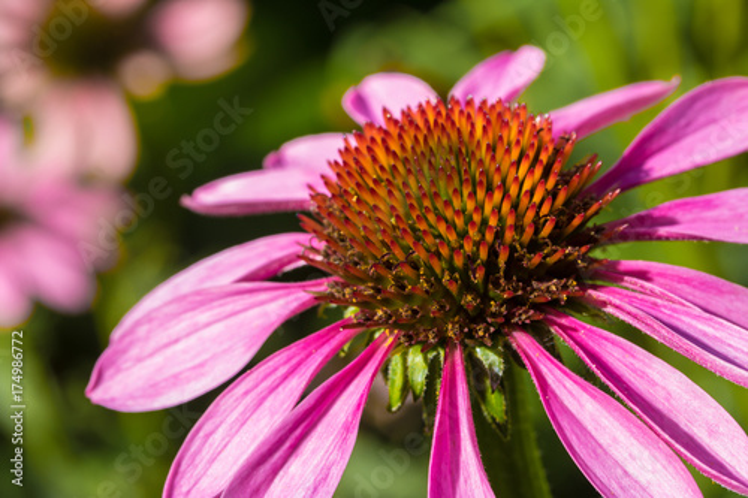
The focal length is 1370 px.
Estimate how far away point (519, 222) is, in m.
0.15
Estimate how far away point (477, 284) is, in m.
0.14
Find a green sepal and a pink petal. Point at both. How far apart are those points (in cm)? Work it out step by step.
Green sepal: at (397, 380), depth: about 14.2 cm
Pink petal: at (193, 344), depth: about 15.1 cm
Difference across the image: about 2.2 cm
Depth difference = 15.1 - 14.2 = 0.9 cm
Straight-line distance = sqrt(difference across the image^2 + depth difference^2) = sqrt(2.2^2 + 0.9^2) = 2.4 cm
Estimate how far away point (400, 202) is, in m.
0.15
